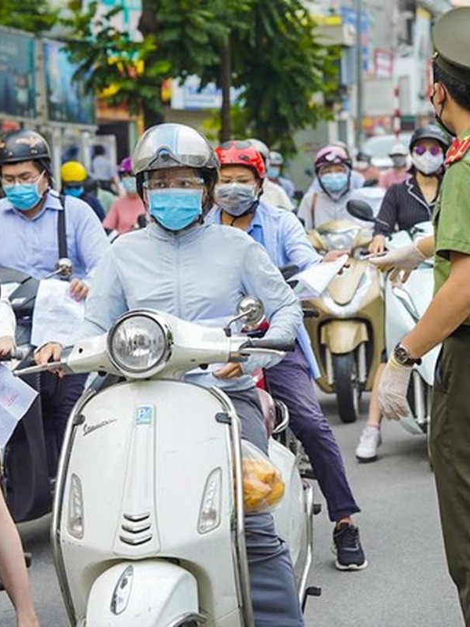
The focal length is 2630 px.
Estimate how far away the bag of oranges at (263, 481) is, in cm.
746.8
